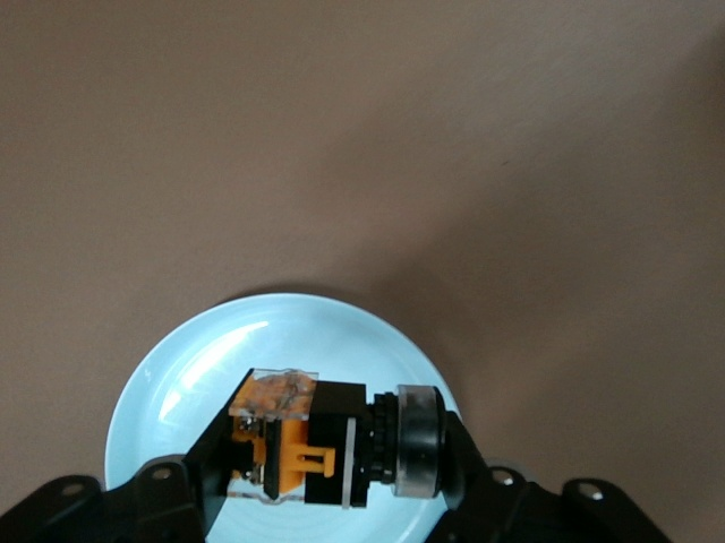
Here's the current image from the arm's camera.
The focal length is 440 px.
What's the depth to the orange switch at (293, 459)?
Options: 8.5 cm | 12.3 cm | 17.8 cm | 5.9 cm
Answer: 12.3 cm
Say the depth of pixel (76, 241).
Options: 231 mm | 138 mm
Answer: 231 mm
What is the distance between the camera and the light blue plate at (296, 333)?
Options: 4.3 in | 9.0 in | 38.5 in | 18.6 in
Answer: 9.0 in
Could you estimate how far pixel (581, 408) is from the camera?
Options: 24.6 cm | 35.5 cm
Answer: 24.6 cm
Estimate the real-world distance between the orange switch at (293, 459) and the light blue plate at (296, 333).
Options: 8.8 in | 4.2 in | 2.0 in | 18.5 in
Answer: 4.2 in
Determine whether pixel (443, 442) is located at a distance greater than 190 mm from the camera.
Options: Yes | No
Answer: No
